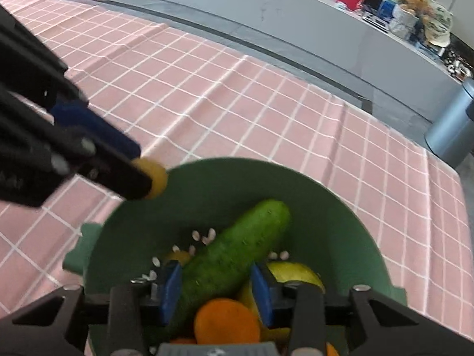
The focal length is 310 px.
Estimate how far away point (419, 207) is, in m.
0.355
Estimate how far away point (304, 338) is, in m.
0.068
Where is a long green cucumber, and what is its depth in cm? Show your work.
Pixel: (231, 259)
Edges: (199, 250), (234, 292)
Apparent span = √((234 − 199)² + (292 − 250)²) = 55 px
Physical span ≈ 3.6 cm
Depth = focal length × physical span ÷ apparent span = 310 × 3.6 ÷ 55 = 20.3 cm
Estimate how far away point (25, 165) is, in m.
0.077
